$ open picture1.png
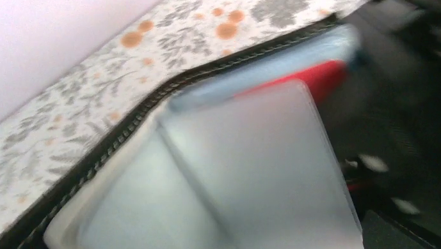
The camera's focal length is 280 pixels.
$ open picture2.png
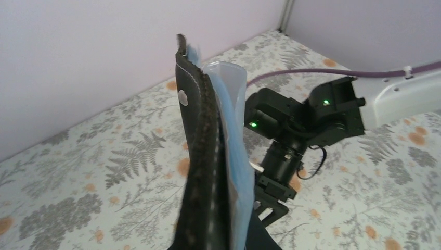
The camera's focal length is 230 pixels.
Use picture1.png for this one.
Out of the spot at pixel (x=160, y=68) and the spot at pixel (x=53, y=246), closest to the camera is the spot at pixel (x=53, y=246).
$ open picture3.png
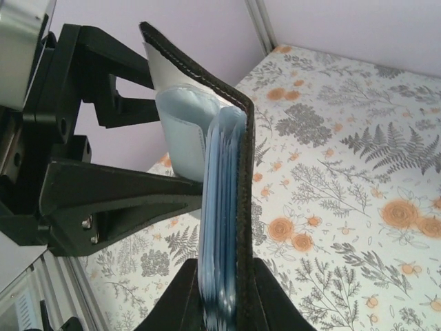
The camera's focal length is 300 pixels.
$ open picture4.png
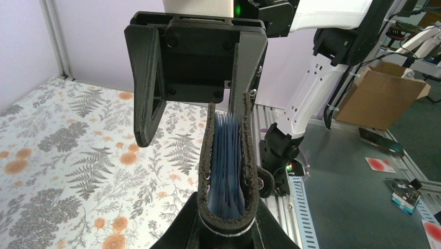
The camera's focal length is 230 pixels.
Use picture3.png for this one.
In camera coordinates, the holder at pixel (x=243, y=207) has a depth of 3.0 inches.
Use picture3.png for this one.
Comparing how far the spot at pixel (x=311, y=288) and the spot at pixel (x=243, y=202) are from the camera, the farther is the spot at pixel (x=311, y=288).
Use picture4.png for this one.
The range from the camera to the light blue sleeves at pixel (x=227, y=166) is 3.1 inches.
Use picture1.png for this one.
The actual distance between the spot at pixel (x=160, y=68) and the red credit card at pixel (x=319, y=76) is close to 17.1 inches.
